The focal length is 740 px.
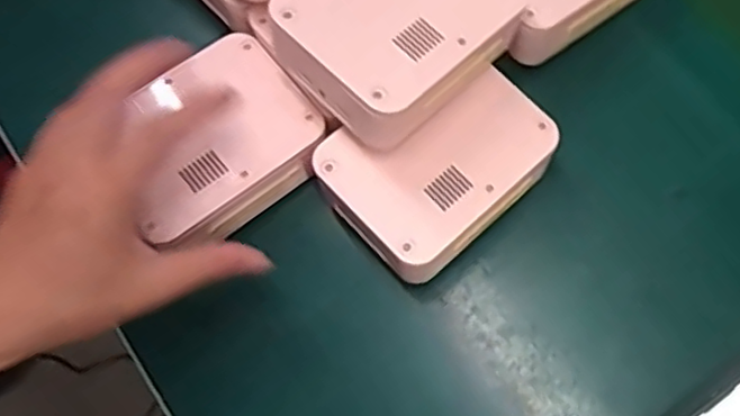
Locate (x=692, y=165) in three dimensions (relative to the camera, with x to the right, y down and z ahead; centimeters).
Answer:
(21.6, -2.8, 47.1)

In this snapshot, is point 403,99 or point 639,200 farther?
point 639,200

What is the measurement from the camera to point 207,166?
18.18 inches

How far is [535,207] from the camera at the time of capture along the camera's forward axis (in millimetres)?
475

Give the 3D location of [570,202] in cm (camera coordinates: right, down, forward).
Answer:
(13.3, -0.3, 47.5)

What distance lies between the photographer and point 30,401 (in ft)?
2.771

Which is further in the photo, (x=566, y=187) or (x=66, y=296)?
(x=566, y=187)

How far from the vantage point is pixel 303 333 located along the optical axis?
494 millimetres

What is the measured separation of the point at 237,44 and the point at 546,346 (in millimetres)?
276

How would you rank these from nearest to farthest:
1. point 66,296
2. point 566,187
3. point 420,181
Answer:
point 66,296, point 420,181, point 566,187

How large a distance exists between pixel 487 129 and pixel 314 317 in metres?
0.167

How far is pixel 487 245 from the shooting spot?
18.41 inches

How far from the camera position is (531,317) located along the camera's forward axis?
45.6 centimetres

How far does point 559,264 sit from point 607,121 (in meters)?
0.103

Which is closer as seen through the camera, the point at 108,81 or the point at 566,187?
the point at 108,81

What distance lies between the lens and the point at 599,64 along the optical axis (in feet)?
1.597

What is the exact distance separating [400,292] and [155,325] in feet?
0.517

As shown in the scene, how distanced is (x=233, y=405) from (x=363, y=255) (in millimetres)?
127

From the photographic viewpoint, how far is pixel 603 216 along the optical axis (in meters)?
0.473

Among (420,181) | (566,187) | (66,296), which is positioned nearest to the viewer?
(66,296)

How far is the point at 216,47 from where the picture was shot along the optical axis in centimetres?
49.1

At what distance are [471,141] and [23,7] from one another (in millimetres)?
466

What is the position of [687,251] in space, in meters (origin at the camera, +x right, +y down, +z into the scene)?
(0.207, 0.029, 0.460)
